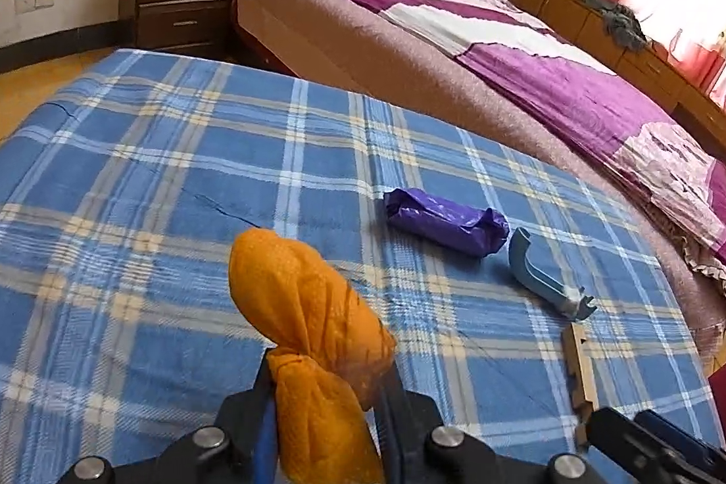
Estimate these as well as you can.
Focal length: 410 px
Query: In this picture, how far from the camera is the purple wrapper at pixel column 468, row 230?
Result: It's roughly 218 millimetres from the lens.
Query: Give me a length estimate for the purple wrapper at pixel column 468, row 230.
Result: It's 73 millimetres long.
